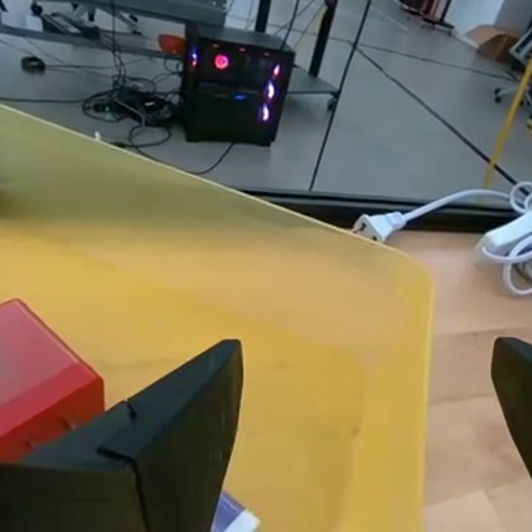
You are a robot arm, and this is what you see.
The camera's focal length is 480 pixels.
Prompt: How far forward, along the gripper's axis, is the yellow tray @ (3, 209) from the tips of the jaws? Tell me briefly.
Response: Roughly 6.3 inches ahead of the tips.

Prompt: How far away from the fingertips is the red block @ (8, 389)? Tell me briefly.
Response: Looks like 5.1 inches.

Prompt: How far do the fingertips need to slide left or right to match up with the yellow tray? Answer in a sentence.
Response: I'd say 7.3 inches to the left.

